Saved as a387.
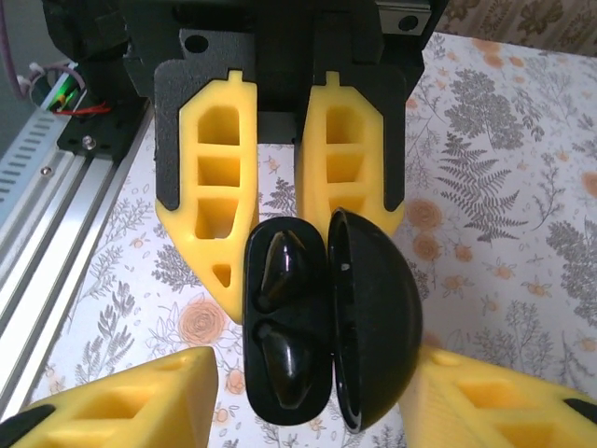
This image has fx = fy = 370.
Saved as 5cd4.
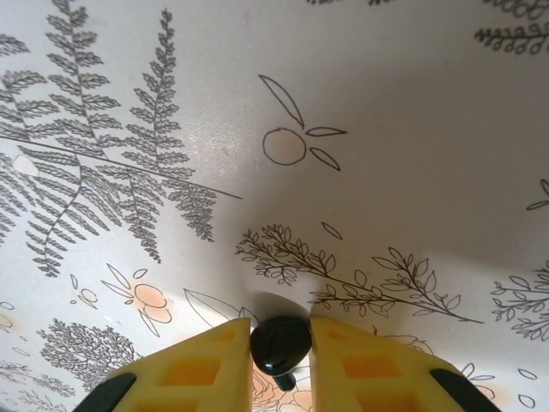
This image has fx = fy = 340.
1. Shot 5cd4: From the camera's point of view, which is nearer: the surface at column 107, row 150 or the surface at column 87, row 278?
surface at column 107, row 150
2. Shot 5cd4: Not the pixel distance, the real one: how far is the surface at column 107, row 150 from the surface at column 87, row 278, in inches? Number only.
2
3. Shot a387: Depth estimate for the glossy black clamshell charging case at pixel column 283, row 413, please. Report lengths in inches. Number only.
3
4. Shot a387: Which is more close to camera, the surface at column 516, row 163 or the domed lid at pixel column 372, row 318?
domed lid at pixel column 372, row 318
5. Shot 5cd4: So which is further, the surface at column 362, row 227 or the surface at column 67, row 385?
surface at column 67, row 385
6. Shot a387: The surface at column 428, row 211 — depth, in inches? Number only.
16
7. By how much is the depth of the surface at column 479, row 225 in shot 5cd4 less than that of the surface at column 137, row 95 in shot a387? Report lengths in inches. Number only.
14
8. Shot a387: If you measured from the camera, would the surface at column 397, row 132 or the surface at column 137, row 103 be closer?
surface at column 397, row 132
